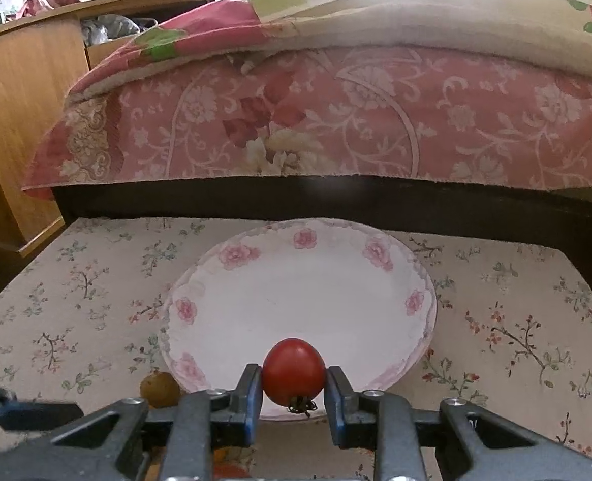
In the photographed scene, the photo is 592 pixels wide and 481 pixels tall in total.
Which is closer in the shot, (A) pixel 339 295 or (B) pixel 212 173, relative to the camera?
(A) pixel 339 295

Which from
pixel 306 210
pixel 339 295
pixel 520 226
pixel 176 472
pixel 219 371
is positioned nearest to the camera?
pixel 176 472

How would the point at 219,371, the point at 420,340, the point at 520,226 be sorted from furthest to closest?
the point at 520,226
the point at 219,371
the point at 420,340

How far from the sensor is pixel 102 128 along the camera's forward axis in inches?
15.74

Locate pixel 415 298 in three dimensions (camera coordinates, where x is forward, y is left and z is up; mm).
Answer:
(237, -78, -36)

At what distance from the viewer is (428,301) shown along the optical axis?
22.4 centimetres

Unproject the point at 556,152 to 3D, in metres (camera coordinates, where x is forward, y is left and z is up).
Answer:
(0.253, -0.212, 0.080)

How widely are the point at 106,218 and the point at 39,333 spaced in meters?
0.200

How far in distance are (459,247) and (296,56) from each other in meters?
0.222

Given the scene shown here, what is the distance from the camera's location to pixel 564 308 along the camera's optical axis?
0.771 ft

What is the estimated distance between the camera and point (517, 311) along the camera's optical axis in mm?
242

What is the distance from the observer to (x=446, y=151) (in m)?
0.292

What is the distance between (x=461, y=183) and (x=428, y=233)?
58 mm

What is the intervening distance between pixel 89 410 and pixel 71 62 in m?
0.895

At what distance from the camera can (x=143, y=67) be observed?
351 mm

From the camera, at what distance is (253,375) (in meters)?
0.119

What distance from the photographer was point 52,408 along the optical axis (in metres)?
0.168

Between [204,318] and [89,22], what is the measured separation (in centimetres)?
99.8

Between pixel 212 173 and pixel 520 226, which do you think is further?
pixel 212 173

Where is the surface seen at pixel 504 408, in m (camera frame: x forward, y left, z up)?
(0.183, -0.124, -0.095)

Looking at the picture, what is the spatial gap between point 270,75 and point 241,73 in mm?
27

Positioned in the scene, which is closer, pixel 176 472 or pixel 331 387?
pixel 176 472

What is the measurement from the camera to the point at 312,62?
1.026 feet
